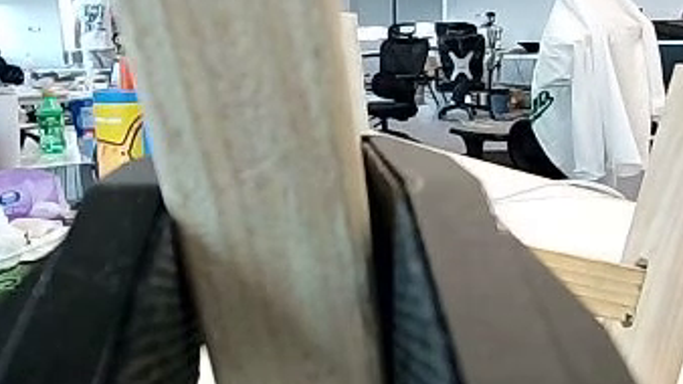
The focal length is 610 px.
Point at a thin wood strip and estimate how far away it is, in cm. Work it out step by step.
Position in the image: (233, 31)
Opposite edges: (185, 259), (368, 235)
Size in the image = sqrt((368 - 185)^2 + (259 - 235)^2) = 185 px
Physical size: about 2.2 cm
Distance = focal length * physical size / size in the image = 610 * 2.2 / 185 = 7.3 cm
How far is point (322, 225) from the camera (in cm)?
7.2
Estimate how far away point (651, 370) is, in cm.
23.7
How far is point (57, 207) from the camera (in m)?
0.75
